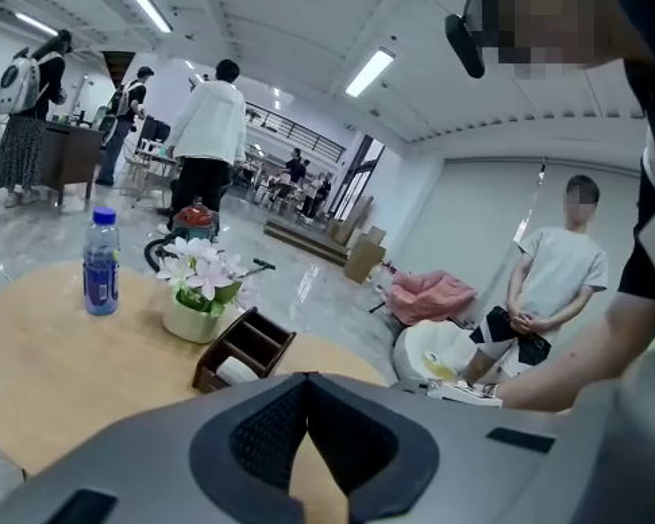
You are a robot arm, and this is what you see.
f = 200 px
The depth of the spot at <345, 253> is 162 inches.
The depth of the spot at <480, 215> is 92 inches.
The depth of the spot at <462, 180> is 108 inches.
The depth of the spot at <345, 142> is 195 inches.
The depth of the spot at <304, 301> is 73 inches.
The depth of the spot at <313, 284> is 94 inches.
